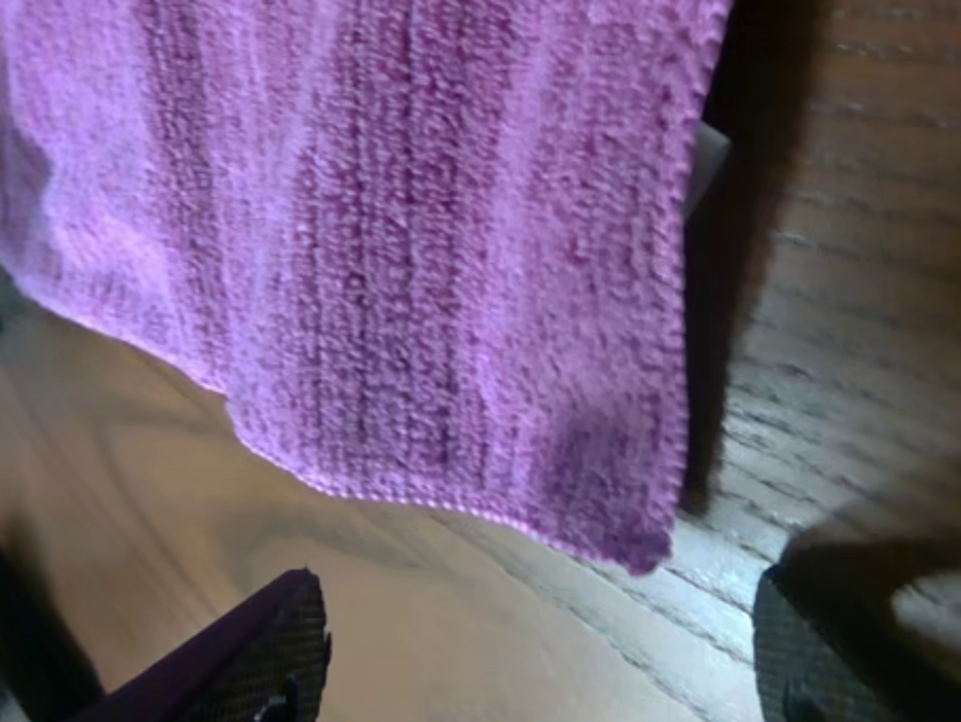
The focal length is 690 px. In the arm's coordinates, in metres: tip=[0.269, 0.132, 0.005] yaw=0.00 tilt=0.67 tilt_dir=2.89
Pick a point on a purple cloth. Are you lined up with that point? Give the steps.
Purple cloth: pixel (339, 185)
Where the gripper would land, going straight down: (619, 552)
Gap right in the image ≈ -0.043 m
Gap up in the image ≈ 0.058 m
Image right, in the arm's axes = (cos(yaw), sin(yaw)) = (cos(0.00), sin(0.00)) = (1.000, 0.000)
Image up, in the arm's axes = (-sin(yaw), cos(yaw)) = (0.000, 1.000)
Move = gap right * image right + gap up * image up = -0.043 * (1.000, 0.000) + 0.058 * (0.000, 1.000) = (-0.043, 0.058) m
New position = tip + move = (0.269, 0.132) + (-0.043, 0.058) = (0.226, 0.190) m
Distance to move = sqrt((-0.043)^2 + 0.058^2) = 0.072 m
Lined up (within 0.02 m)? 0.072 >= 0.02, so no
